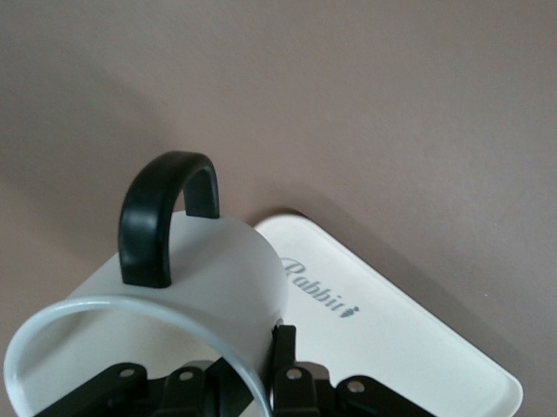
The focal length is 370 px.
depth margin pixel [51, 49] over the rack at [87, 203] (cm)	not in frame
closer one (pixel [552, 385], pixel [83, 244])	pixel [83, 244]
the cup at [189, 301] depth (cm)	11.8
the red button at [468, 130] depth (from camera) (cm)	can't see any red button
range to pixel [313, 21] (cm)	24.9
